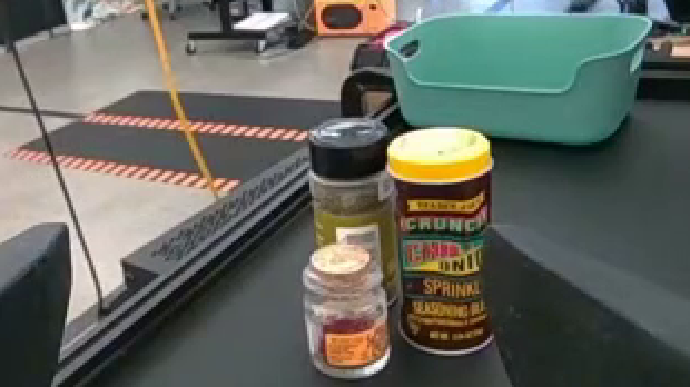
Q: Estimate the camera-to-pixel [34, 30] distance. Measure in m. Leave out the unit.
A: 5.10
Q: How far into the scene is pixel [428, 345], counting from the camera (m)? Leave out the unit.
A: 0.39
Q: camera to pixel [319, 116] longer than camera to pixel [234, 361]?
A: Yes.
